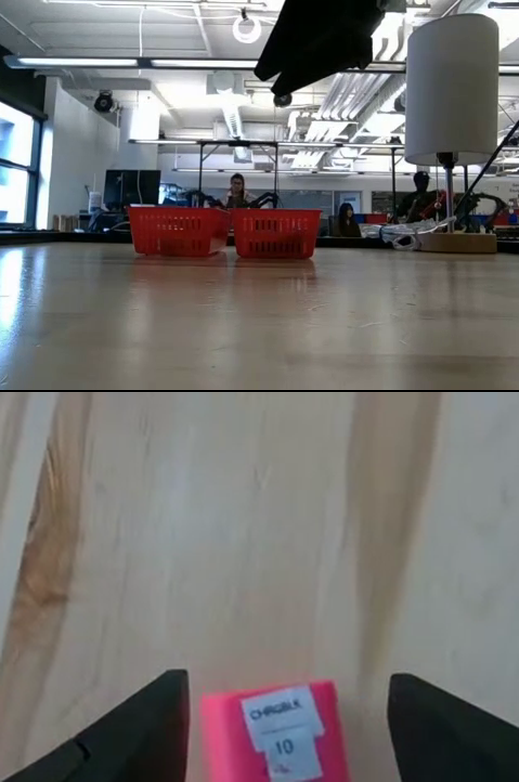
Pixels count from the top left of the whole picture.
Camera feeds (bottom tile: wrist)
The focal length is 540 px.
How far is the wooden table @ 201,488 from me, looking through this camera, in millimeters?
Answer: 170 mm.
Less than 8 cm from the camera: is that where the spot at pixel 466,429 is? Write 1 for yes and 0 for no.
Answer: 0
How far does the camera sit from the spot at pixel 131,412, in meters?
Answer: About 0.172 m.
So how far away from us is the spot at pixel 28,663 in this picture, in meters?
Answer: I'd say 0.150 m.
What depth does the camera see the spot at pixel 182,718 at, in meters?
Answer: Somewhere near 0.094 m.
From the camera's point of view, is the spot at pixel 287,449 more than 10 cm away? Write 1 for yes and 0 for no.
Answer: 1
